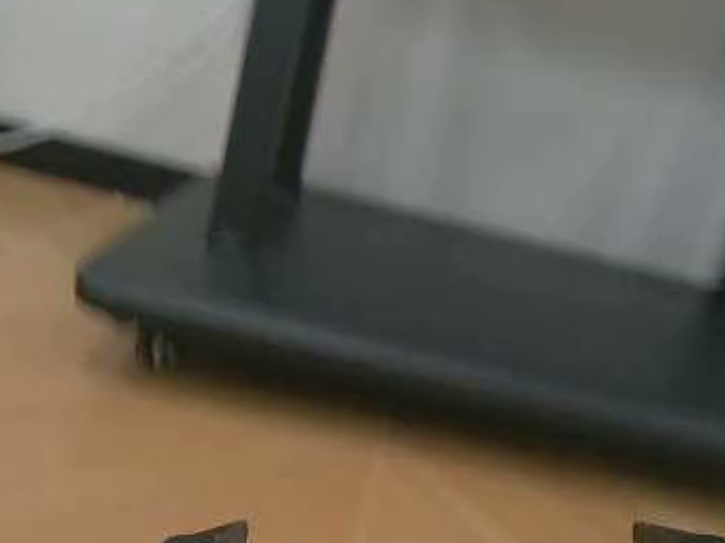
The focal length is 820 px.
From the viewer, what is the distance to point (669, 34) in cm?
92.5

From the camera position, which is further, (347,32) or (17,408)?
(347,32)

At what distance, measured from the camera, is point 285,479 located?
21.96 inches

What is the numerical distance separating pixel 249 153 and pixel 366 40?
1.127 ft

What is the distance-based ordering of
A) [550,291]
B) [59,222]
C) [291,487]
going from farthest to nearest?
[59,222] > [550,291] > [291,487]

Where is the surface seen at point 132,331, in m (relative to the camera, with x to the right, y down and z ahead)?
(-0.199, 0.053, 0.719)

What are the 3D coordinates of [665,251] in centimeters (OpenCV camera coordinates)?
(37.1, -2.4, 99.0)

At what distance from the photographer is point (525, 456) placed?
2.164 feet

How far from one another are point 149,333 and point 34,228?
326 mm

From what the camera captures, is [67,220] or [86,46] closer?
[67,220]

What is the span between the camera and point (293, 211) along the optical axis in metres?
0.862

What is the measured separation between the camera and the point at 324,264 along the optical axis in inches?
28.73

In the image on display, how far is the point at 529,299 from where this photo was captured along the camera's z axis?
76.5 cm

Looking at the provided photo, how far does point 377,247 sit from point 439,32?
0.986 feet

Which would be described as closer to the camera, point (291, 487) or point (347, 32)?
point (291, 487)

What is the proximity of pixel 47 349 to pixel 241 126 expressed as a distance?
238 mm

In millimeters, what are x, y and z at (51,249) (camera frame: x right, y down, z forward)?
(-319, -21, 860)

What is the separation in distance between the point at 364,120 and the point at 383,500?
55.6cm

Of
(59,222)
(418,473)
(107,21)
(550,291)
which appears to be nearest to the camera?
(418,473)

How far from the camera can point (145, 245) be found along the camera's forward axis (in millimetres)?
673

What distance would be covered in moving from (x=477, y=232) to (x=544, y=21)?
9.75 inches

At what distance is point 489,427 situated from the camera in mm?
690

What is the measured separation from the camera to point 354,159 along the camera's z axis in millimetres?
1013
